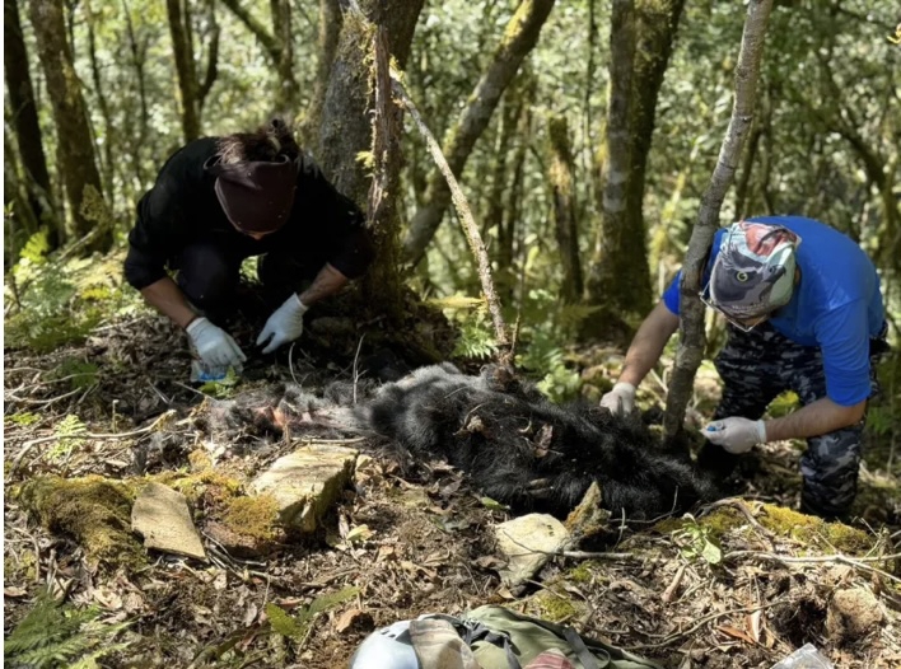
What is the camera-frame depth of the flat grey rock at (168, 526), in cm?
277.1
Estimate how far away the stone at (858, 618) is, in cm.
271.9
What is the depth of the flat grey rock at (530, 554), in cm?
299.0
